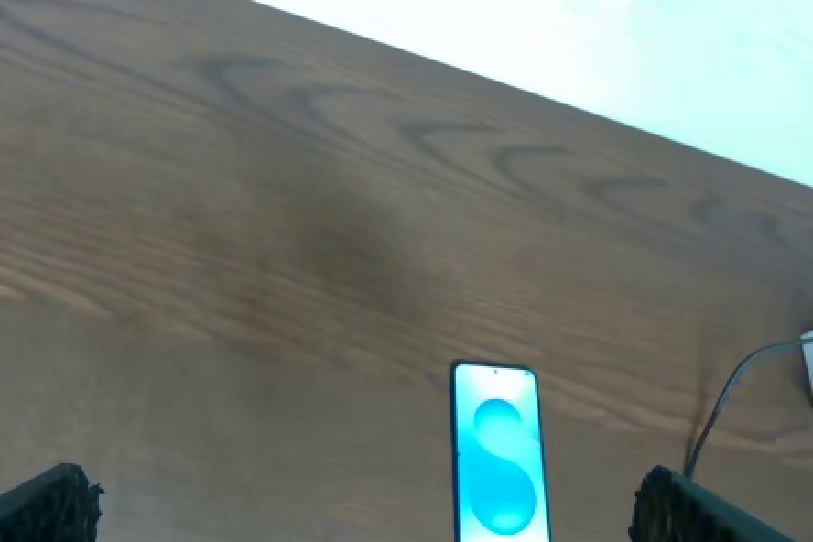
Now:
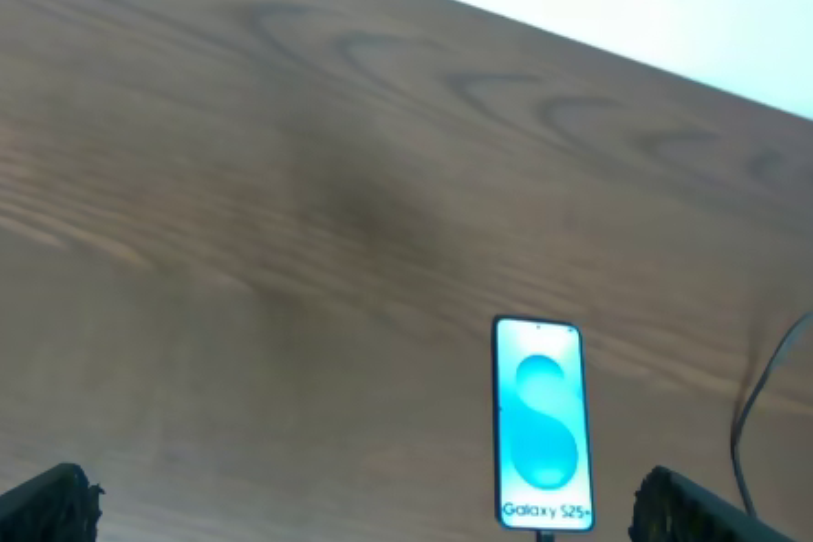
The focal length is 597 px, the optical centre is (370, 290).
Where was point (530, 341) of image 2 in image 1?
[487, 385]
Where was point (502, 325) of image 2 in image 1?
[460, 369]
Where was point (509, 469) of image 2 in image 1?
[469, 515]
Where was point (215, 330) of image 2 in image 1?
[172, 380]
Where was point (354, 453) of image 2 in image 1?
[313, 502]
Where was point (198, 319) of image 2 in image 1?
[156, 369]
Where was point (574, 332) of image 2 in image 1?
[530, 375]
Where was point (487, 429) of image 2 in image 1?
[446, 474]
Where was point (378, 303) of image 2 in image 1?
[337, 350]
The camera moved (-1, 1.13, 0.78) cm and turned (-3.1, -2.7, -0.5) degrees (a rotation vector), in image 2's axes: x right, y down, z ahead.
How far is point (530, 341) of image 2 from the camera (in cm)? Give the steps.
Match in image 1: (487, 385)
Lens distortion: small
Corrected for the turn = (487, 385) rotated by (3.1, 2.7, 0.5) degrees = (515, 354)
Disparity in x = 515 - 530 = -15 px
Pixels from centre = 515 - 370 = 145 px
Depth = (focal length * move right - pixels from centre * move ahead) / disparity = (597 * (-1) - 145 * 0.78) / (-15) = (-597 - 113.1) / (-15) = -710.1 / (-15) = 47.3 cm
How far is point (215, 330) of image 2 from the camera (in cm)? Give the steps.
Match in image 1: (172, 380)
Lens distortion: small
Corrected for the turn = (172, 380) rotated by (3.1, 2.7, 0.5) degrees = (203, 345)
Disparity in y = 345 - 330 = 15 px
Pixels from centre = 345 - 290 = 55 px
Depth = (focal length * move down - pixels from centre * move ahead) / disparity = (597 * 1.13 - 55 * 0.78) / 15 = (674.61 - 42.9) / 15 = 631.71 / 15 = 42.1 cm
